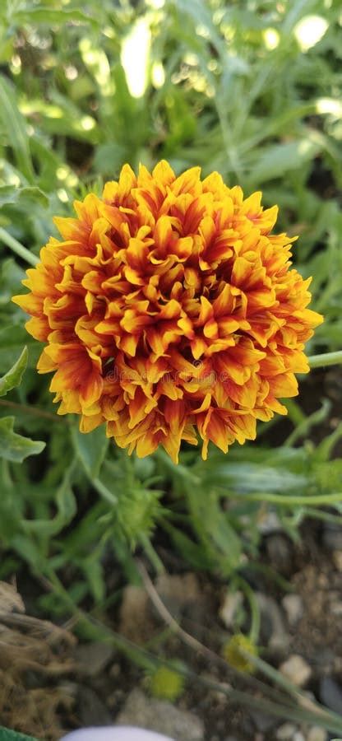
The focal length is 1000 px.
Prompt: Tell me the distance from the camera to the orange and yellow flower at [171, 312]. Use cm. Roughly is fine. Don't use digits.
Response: eighteen centimetres

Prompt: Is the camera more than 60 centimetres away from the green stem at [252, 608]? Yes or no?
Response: no

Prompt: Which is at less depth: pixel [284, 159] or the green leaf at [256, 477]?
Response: the green leaf at [256, 477]

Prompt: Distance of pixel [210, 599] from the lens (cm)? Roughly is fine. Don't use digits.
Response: twenty-nine centimetres

